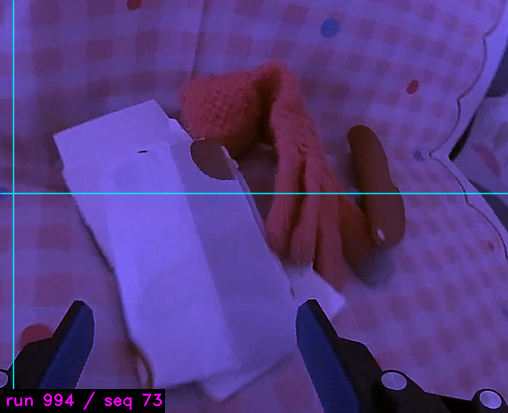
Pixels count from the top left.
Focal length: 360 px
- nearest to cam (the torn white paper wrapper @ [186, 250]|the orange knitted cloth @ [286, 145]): The torn white paper wrapper
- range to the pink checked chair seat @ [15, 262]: 13.0 centimeters
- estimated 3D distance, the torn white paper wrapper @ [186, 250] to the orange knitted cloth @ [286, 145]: 7.6 centimeters
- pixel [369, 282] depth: 19.8 centimeters
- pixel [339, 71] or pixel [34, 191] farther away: Pixel [339, 71]
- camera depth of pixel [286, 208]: 16.7 centimeters
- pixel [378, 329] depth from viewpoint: 17.6 centimeters
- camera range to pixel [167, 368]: 12.0 centimeters
